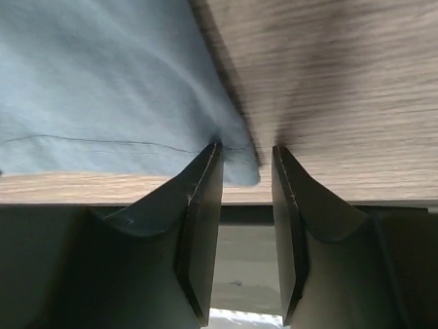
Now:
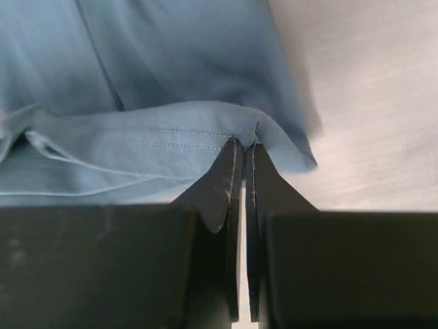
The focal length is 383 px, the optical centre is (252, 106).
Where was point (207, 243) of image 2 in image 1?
on the gripper
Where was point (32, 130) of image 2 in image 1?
out of view
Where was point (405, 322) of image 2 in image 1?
on the gripper
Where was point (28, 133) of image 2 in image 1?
out of view
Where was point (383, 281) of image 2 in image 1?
on the gripper
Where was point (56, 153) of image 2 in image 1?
out of view
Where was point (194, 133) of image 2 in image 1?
moved
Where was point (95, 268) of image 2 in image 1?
on the gripper
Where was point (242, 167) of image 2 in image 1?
on the gripper
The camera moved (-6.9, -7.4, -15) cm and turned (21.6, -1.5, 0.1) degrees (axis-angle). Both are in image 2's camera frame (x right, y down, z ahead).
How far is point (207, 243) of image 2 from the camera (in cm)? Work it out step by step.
In image 1: it moves with the camera, so can't triangulate
Estimated depth ≈ 4.5 cm
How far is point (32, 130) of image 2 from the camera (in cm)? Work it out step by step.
In image 1: out of view, so can't triangulate
Estimated depth ≈ 24.4 cm
